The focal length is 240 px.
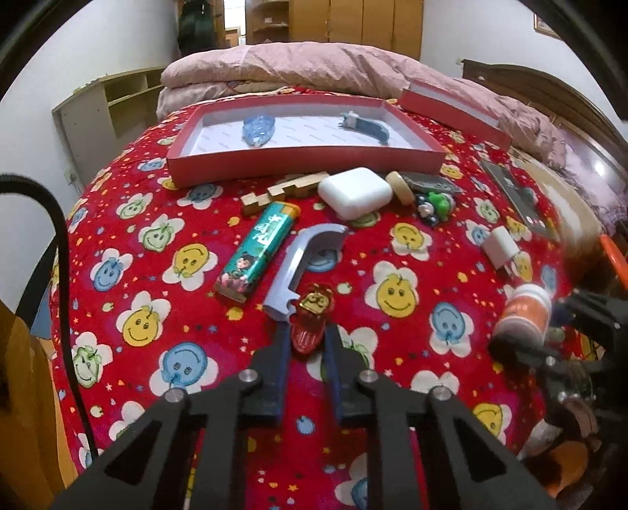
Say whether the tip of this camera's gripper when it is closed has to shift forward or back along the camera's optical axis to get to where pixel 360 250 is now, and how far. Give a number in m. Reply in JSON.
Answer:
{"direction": "forward", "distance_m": 0.031}

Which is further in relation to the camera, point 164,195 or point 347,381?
point 164,195

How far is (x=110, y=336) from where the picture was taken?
0.113m

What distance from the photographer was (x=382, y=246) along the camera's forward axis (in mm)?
164

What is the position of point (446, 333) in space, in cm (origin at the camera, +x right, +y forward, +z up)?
(8.9, 12.7, -4.1)

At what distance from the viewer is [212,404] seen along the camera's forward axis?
61 millimetres

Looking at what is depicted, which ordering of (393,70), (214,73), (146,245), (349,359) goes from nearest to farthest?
(349,359)
(146,245)
(214,73)
(393,70)

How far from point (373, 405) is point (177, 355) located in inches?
4.11

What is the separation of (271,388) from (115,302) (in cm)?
13.3

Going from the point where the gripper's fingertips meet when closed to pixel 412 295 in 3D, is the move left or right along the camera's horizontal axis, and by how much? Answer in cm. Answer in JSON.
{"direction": "right", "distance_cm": 6.9}

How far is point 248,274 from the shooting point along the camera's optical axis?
0.138 metres

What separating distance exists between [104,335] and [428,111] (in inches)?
24.91

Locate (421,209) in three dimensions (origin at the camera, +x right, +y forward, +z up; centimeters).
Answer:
(9.9, 18.1, 4.9)

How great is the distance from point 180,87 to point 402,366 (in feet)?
3.229

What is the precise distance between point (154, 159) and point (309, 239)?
0.239m

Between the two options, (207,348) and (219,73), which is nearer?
(207,348)

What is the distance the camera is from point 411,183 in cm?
19.2

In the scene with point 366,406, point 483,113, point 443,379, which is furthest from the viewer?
point 483,113

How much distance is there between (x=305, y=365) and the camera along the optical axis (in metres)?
0.117

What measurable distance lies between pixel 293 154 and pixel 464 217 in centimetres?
17.2

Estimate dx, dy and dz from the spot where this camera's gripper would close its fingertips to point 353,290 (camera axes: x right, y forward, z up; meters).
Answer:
(0.030, 0.013, 0.021)

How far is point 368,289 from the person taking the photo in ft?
0.471

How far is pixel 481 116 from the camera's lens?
1.372 feet

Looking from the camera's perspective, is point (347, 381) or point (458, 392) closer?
point (347, 381)

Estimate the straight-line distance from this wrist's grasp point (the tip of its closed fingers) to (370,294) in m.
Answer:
0.046

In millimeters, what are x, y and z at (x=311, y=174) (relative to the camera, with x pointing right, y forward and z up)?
(7, 211, 87)

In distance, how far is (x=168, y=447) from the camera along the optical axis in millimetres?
42
